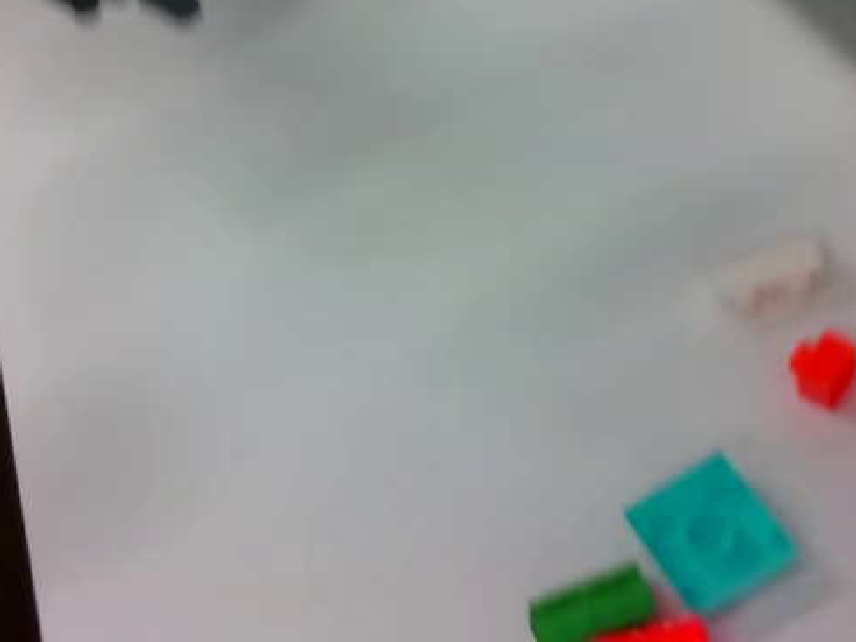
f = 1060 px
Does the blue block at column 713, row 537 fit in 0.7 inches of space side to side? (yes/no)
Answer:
No.
